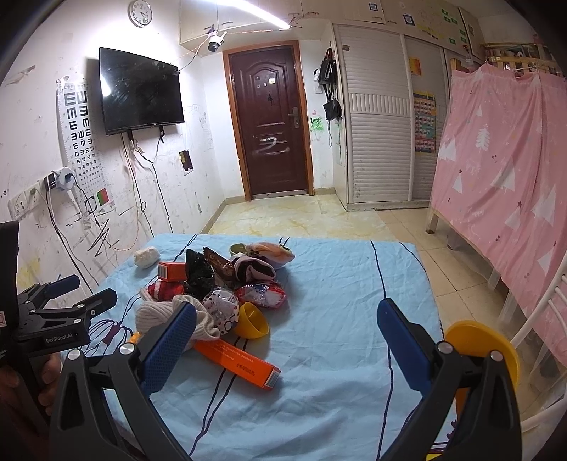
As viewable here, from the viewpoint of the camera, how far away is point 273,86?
2.08 meters

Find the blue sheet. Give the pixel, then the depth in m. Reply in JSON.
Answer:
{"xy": [337, 355], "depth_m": 0.200}

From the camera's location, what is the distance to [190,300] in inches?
8.22

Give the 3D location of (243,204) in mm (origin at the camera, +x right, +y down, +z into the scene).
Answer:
(-536, -481, 2720)

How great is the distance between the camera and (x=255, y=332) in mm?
217

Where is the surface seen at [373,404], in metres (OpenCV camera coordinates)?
(0.079, 0.145, 0.143)

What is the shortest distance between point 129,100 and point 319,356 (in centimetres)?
144.8

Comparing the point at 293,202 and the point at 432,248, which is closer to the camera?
the point at 432,248

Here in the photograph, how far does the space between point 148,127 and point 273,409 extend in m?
1.55

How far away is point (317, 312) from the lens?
25.5cm

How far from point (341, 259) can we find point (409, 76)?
228.5 centimetres

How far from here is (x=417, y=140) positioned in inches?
71.01

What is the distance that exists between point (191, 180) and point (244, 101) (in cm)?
120.0

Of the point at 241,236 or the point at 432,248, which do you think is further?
the point at 432,248

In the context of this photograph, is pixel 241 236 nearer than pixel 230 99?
Yes

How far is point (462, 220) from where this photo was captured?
118.1 cm

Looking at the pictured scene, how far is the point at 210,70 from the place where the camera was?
6.181 ft

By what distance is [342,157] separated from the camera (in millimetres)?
2038
